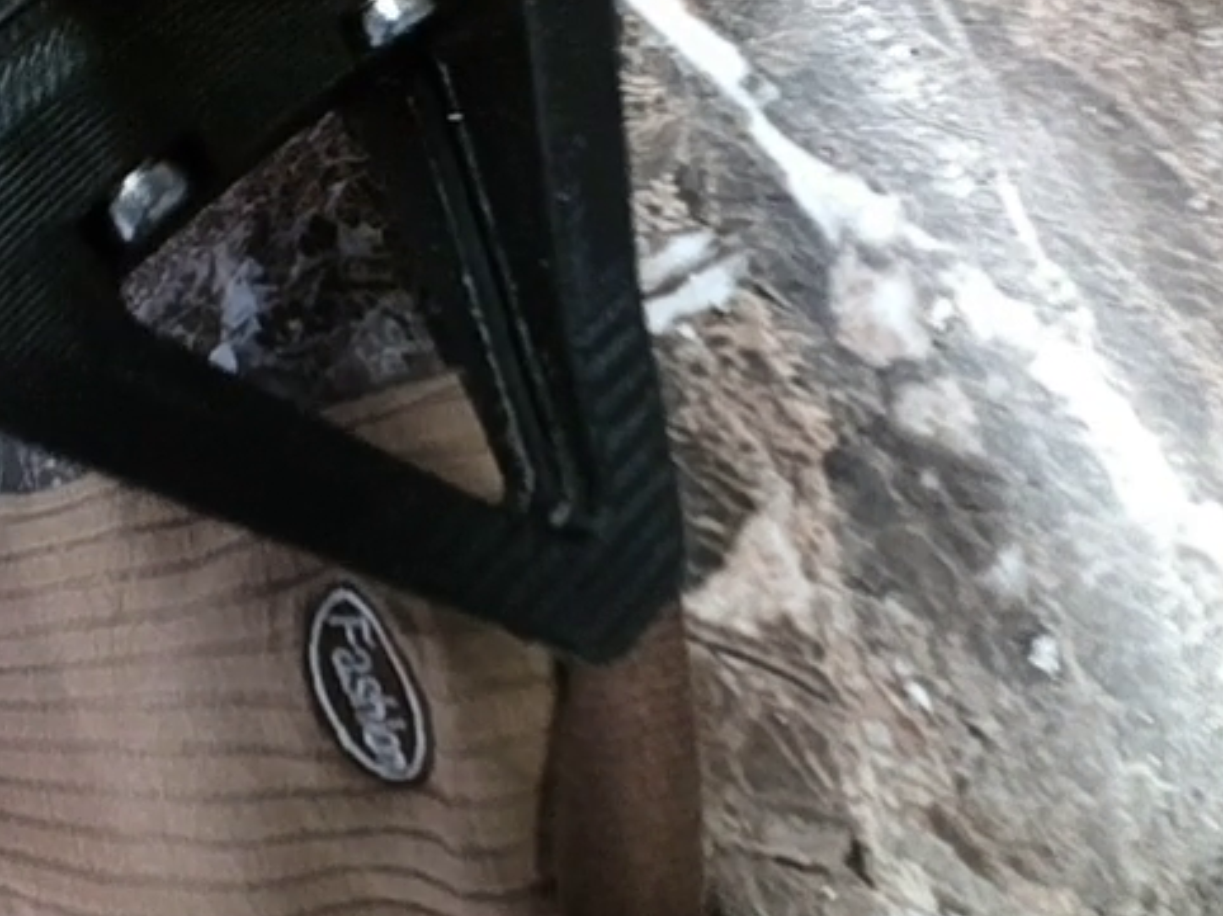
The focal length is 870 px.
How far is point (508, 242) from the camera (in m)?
0.073
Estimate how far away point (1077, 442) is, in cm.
8.9
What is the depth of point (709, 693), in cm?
10.1
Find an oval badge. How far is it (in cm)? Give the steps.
Position in the image: (371, 704)
Edge pixels: (321, 601), (412, 783)
Size in the image = sqrt((412 - 321)^2 + (783 - 601)^2) = 203 px
Actual size: about 2.5 cm
Depth = focal length * actual size / size in the image = 870 * 2.5 / 203 = 10.7 cm
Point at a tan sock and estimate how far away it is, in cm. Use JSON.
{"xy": [128, 729], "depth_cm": 11.3}
